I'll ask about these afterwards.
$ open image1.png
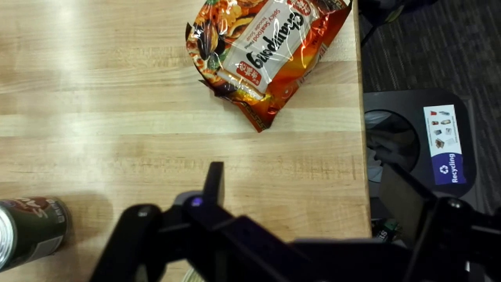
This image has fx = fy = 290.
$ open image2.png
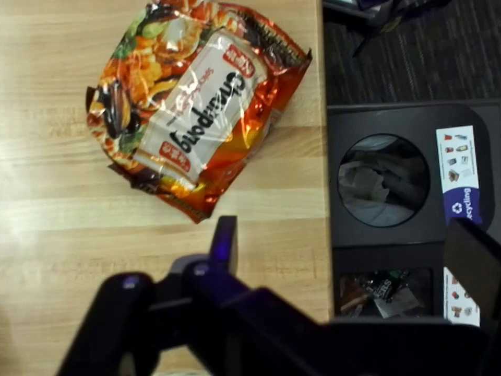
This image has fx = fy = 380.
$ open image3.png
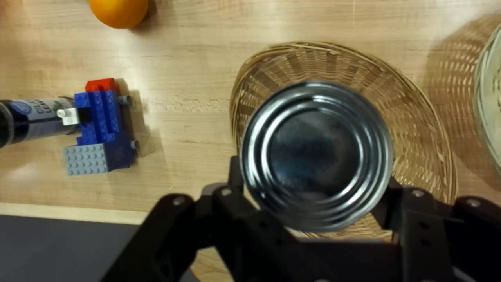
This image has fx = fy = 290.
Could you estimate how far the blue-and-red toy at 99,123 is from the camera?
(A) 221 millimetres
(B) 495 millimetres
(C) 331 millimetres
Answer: (C)
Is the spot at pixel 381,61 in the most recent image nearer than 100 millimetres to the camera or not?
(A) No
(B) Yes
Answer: (A)
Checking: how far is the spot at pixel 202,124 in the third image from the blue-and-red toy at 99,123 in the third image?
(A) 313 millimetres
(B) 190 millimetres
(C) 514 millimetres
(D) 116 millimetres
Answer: (D)
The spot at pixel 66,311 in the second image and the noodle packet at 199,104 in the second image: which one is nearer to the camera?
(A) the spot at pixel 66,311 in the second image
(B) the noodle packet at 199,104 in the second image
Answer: (B)
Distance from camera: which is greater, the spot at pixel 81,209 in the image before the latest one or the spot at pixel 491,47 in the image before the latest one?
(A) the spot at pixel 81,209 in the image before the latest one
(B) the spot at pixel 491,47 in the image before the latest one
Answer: (B)
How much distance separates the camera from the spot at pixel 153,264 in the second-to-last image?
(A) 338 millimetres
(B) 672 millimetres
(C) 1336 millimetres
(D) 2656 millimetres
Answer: (A)
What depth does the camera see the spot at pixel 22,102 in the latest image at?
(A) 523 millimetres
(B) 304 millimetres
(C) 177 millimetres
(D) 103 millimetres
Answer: (B)
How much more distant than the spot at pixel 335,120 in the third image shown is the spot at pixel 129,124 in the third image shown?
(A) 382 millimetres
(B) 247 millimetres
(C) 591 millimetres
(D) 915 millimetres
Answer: (B)
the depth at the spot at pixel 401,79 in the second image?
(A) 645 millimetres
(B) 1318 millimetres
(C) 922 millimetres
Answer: (B)
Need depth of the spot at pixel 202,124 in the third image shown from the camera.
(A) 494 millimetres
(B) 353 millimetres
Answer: (B)
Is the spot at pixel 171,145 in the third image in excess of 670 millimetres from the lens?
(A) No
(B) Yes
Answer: (A)
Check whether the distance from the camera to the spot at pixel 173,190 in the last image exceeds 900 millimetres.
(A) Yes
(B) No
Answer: (B)
